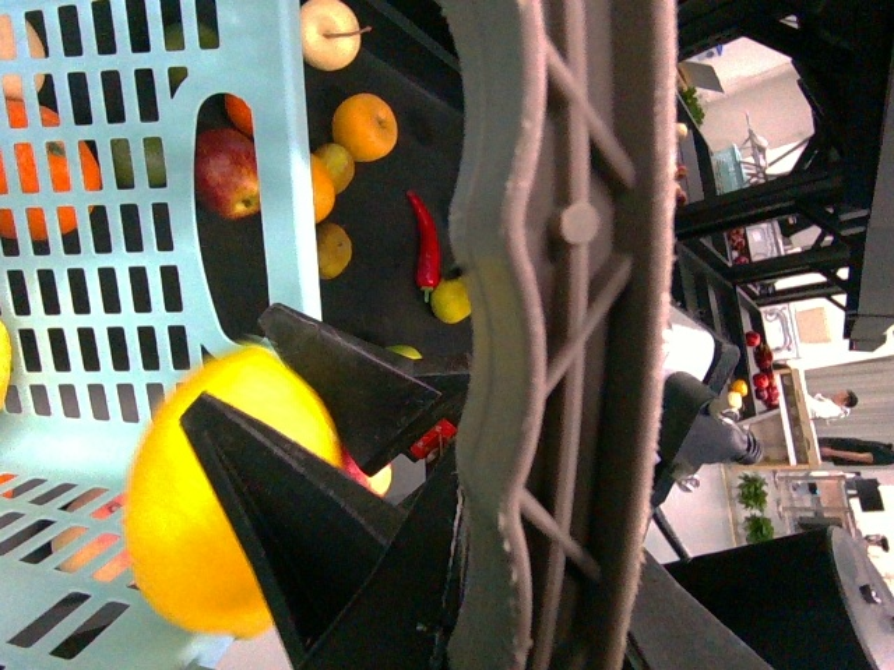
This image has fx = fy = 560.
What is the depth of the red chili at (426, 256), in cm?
84.0
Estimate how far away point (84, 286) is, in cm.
25.7
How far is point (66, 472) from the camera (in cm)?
26.5
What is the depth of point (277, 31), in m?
0.208
